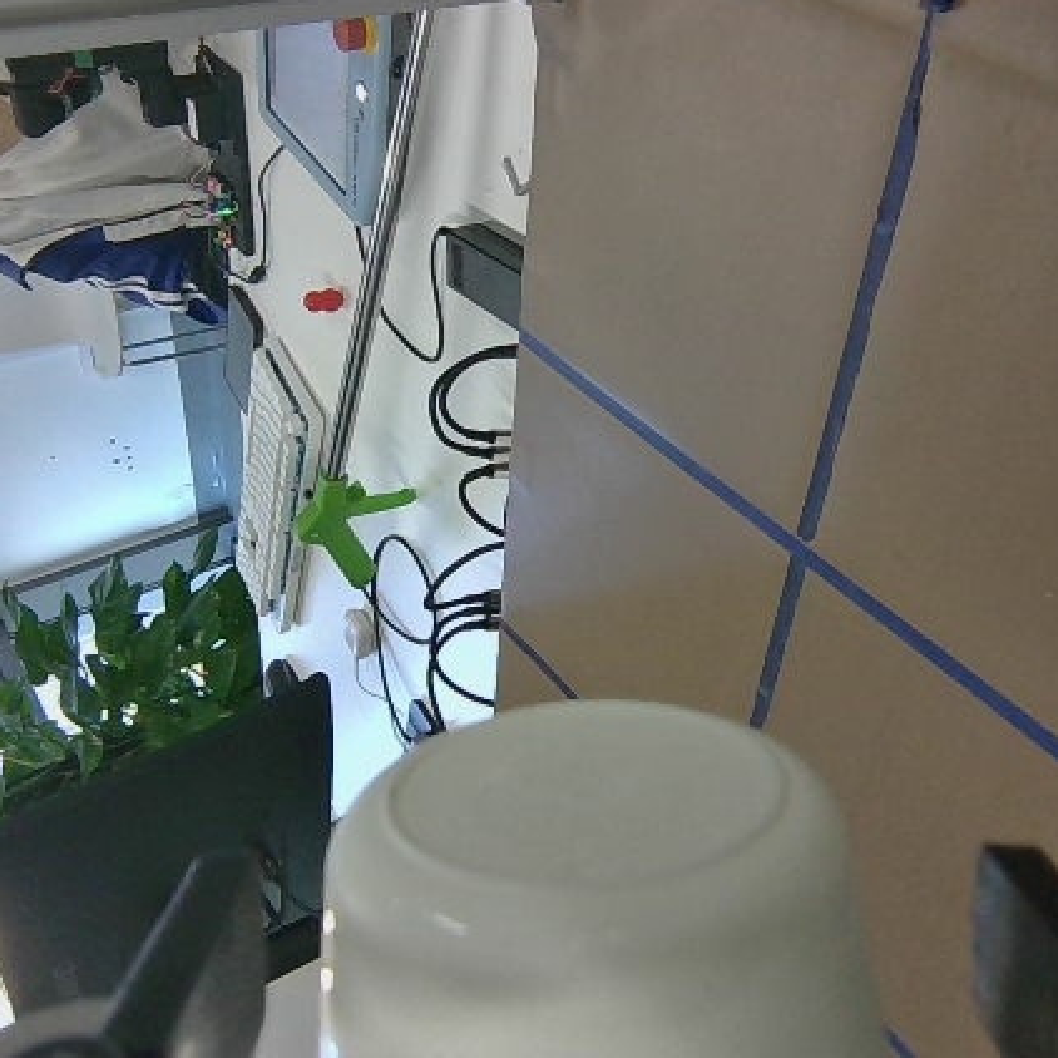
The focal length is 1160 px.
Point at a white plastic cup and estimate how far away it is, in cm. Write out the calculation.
Pixel: (605, 881)
Edge pixels: (327, 879), (848, 879)
Size in pixels = 848 − 327 = 521 px
Actual size ≈ 5.7 cm
Distance from the camera = focal length × actual size ÷ size in pixels = 1160 × 5.7 ÷ 521 = 12.7 cm
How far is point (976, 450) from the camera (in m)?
0.459
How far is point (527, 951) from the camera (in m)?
0.112
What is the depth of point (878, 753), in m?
0.559
